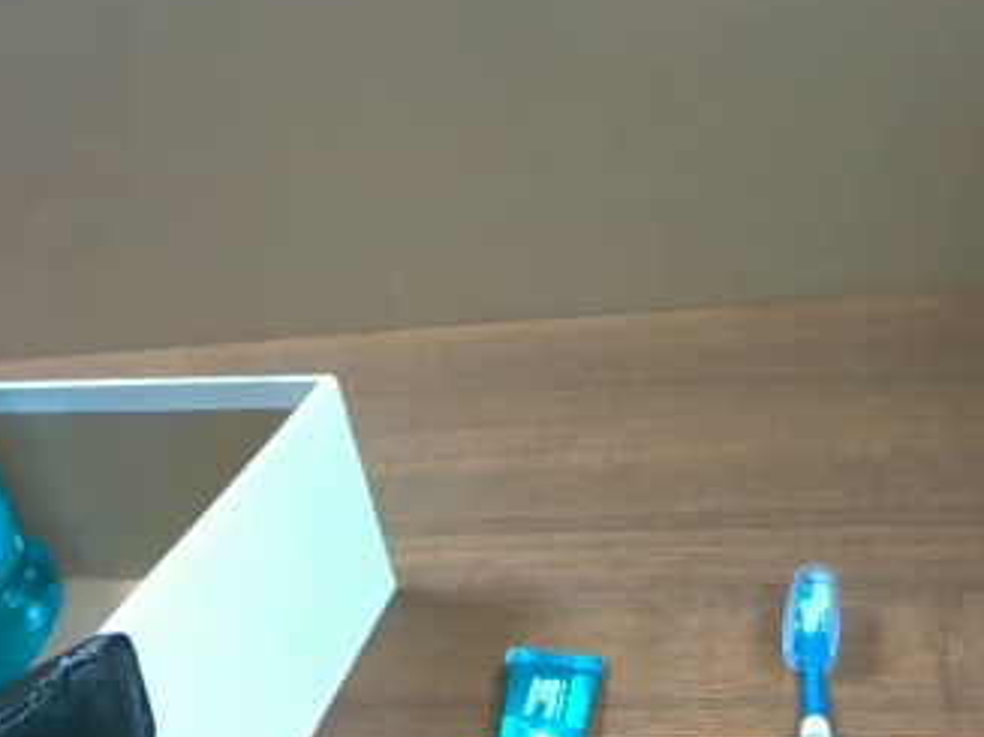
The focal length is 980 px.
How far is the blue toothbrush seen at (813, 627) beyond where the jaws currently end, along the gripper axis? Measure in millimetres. About 188 millimetres, forward only.
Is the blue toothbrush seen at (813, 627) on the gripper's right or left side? Looks like right.
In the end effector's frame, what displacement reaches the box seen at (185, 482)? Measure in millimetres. Move the gripper 183 millimetres left, 145 millimetres down and 253 millimetres forward.
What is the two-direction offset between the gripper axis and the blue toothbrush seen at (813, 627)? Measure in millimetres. You'd move 58 millimetres right and 159 millimetres down.
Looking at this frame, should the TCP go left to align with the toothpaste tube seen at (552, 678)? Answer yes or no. yes
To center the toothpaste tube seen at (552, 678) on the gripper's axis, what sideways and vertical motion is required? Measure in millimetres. It's 32 millimetres left and 178 millimetres down.
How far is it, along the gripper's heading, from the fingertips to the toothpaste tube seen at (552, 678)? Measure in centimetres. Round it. About 18 centimetres.
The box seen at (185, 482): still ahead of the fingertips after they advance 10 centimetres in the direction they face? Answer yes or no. yes
